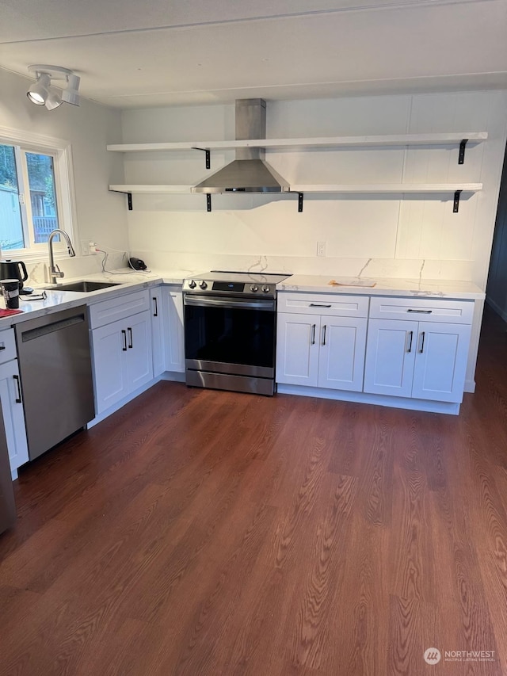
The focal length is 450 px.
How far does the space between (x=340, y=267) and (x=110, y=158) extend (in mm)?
2249

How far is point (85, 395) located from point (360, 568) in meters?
1.95

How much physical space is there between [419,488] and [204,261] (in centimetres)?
269

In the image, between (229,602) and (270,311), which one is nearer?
(229,602)

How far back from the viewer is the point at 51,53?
8.61 ft

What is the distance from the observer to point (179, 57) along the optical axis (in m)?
2.69

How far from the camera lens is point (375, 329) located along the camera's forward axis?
10.9 ft

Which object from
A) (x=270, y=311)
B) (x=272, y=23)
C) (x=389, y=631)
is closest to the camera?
(x=389, y=631)

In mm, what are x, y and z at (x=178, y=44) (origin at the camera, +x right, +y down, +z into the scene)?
(-410, -1604, 2480)

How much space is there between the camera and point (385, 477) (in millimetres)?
2533

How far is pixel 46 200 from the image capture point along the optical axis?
3.45 metres

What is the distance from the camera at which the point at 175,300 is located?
376 cm

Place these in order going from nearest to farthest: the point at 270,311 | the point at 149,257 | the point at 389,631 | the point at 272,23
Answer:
the point at 389,631
the point at 272,23
the point at 270,311
the point at 149,257

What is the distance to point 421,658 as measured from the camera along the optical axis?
1.48 meters

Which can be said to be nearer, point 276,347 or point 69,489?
point 69,489

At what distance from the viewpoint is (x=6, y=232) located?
122 inches

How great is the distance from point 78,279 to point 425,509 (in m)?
2.94

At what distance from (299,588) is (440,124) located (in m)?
3.34

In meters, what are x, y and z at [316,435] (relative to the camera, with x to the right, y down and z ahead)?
(0.42, 0.65, 3.02)

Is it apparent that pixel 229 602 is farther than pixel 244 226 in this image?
No

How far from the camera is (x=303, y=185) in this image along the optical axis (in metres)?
3.71

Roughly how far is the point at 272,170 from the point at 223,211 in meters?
0.64

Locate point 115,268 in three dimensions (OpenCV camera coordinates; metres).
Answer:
(-1.28, -0.64, 4.19)
